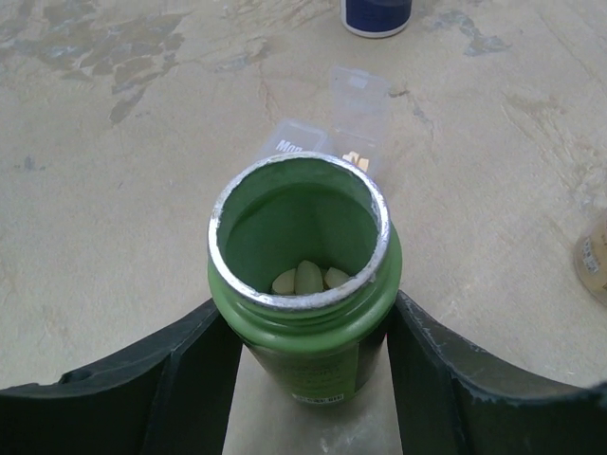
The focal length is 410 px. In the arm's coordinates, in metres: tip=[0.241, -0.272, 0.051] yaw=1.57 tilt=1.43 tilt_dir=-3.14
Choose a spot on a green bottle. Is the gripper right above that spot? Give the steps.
Green bottle: at (301, 210)
Where the gripper would land: (315, 297)
Offset right in the picture ≈ 0.000 m
Offset up in the picture ≈ 0.012 m
Picture right, in the arm's axes = (cos(yaw), sin(yaw)) = (cos(1.57), sin(1.57)) = (0.001, 1.000)
Picture up, in the arm's axes = (-sin(yaw), cos(yaw)) = (-1.000, 0.001)
Move = offset right * picture right + offset up * picture up = 0.000 * (0.001, 1.000) + 0.012 * (-1.000, 0.001) = (-0.012, 0.000) m
Target = tip + move = (0.241, -0.272) + (-0.012, 0.000) = (0.229, -0.272) m
Length of the move = sqrt((-0.012)^2 + 0.000^2) = 0.012 m
Lined up (within 0.02 m)? 0.012 < 0.02, so yes
